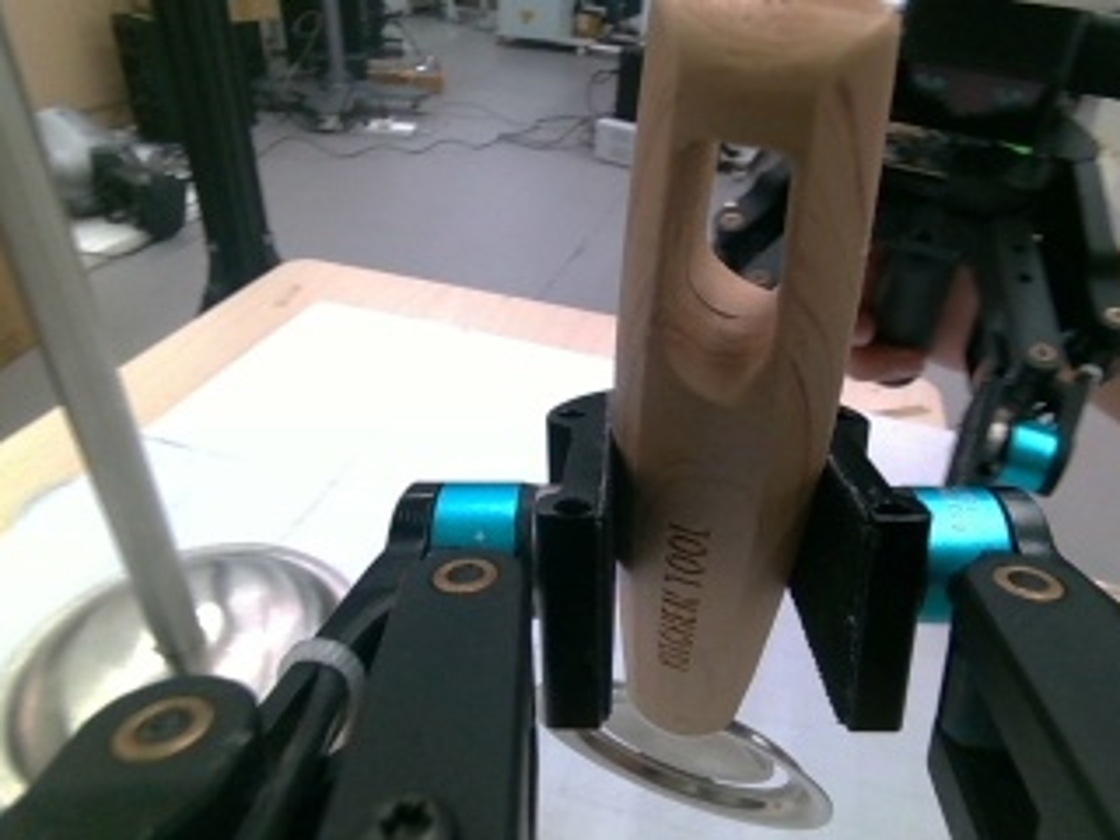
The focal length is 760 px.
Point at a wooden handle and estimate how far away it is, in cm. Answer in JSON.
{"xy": [768, 78], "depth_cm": 6.5}
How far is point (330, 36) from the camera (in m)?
3.21
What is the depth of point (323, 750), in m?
0.06
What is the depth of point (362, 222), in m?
2.35
